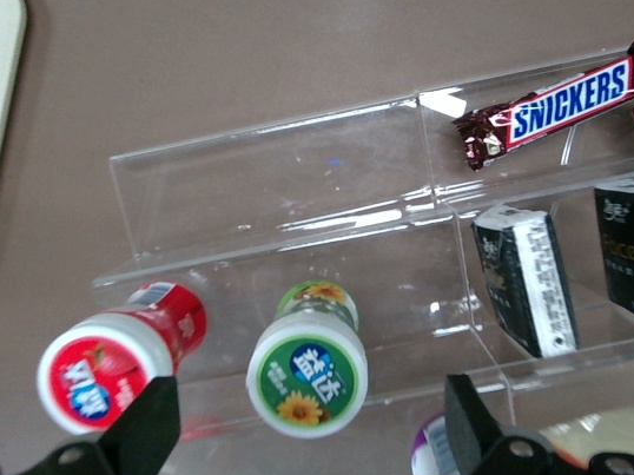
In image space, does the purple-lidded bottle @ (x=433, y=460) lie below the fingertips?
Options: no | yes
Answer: yes
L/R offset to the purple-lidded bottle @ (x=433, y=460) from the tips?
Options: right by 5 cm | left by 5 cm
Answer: right by 5 cm
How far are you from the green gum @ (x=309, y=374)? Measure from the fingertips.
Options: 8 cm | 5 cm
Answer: 5 cm
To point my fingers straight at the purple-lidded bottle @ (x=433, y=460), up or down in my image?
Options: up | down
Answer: down
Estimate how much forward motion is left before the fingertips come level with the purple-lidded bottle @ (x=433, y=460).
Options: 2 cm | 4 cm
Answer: 4 cm
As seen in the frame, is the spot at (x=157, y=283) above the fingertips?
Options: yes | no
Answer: yes
